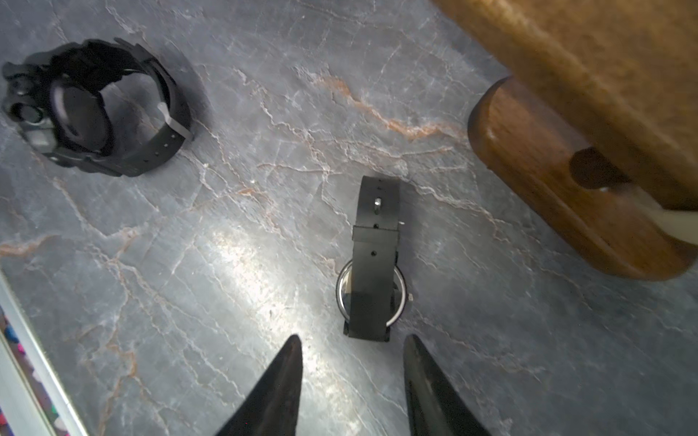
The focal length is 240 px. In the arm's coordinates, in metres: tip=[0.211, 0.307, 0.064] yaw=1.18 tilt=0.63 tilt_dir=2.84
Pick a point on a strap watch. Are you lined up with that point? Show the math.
Strap watch: at (374, 263)
Spot straight below the gripper: (355, 330)
Gap right in the picture ≈ 0.009 m
Gap up in the picture ≈ 0.031 m
Picture right, in the arm's axes = (cos(yaw), sin(yaw)) = (cos(1.18), sin(1.18)) = (0.381, 0.925)
Picture up, in the arm's axes = (-sin(yaw), cos(yaw)) = (-0.925, 0.381)
Move = gap right × picture right + gap up × picture up = 0.009 × (0.381, 0.925) + 0.031 × (-0.925, 0.381) = (-0.025, 0.020) m
New position = tip + move = (0.211, 0.307) + (-0.025, 0.020) = (0.186, 0.327) m
Distance to move = √((-0.025)² + 0.020²) = 0.032 m
Lined up (within 0.02 m)? 0.032 ≥ 0.02, so no
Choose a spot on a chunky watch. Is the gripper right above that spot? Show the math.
Chunky watch: at (75, 109)
Spot straight below the gripper: (355, 330)
Gap right in the picture ≈ -0.157 m
Gap up in the picture ≈ 0.107 m
Picture right, in the arm's axes = (cos(yaw), sin(yaw)) = (cos(1.18), sin(1.18)) = (0.381, 0.925)
Picture up, in the arm's axes = (-sin(yaw), cos(yaw)) = (-0.925, 0.381)
Move = gap right × picture right + gap up × picture up = -0.157 × (0.381, 0.925) + 0.107 × (-0.925, 0.381) = (-0.159, -0.104) m
New position = tip + move = (0.211, 0.307) + (-0.159, -0.104) = (0.052, 0.203) m
Distance to move = √((-0.159)² + (-0.104)²) = 0.190 m
Lined up (within 0.02 m)? 0.190 ≥ 0.02, so no
